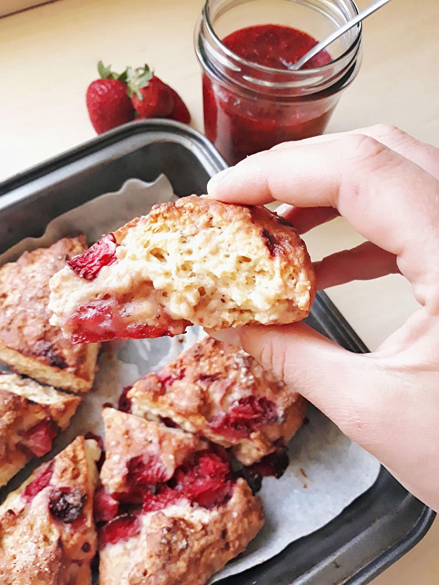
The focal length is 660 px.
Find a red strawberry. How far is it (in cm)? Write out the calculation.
Position in the image: (108, 100)
Edges: (100, 61), (109, 129)
Apparent size = sqrt((109 - 100)^2 + (129 - 61)^2) = 69 px
True size ≈ 4.1 cm
Depth = focal length * true size / apparent size = 660 * 4.1 / 69 = 39.2 cm
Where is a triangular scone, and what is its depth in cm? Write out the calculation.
Position in the image: (186, 275)
Edges: (50, 298), (307, 256)
Apparent size = sqrt((307 - 50)^2 + (298 - 256)^2) = 260 px
True size ≈ 10.1 cm
Depth = focal length * true size / apparent size = 660 * 10.1 / 260 = 25.6 cm
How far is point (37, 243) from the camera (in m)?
0.369
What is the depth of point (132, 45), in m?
0.441
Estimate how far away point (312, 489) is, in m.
0.331
